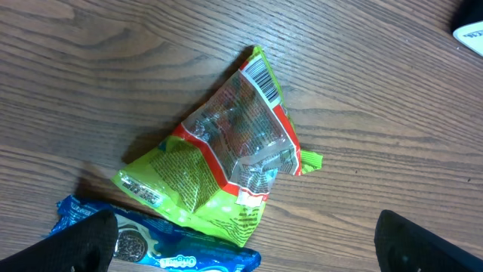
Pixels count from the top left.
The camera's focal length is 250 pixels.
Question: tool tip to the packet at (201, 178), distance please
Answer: The fingertips are 111 mm from the packet at (201, 178).

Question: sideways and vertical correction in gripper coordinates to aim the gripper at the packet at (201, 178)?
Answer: The sideways and vertical offset from the gripper's axis to the packet at (201, 178) is 33 mm to the left and 47 mm down.

